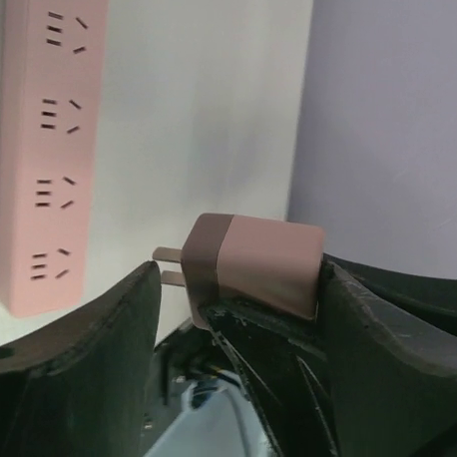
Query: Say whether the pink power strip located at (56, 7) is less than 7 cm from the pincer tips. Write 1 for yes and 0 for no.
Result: 0
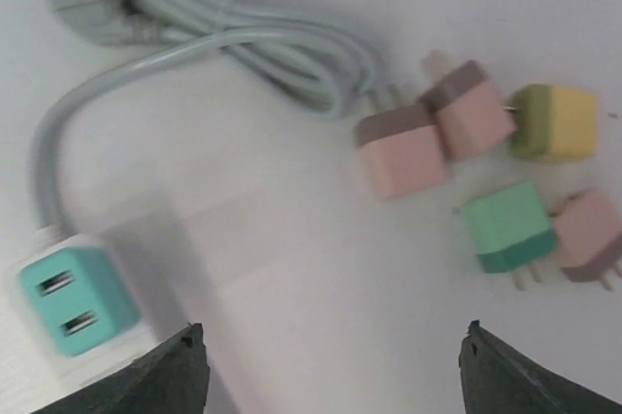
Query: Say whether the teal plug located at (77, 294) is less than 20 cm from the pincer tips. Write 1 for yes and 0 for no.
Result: 1
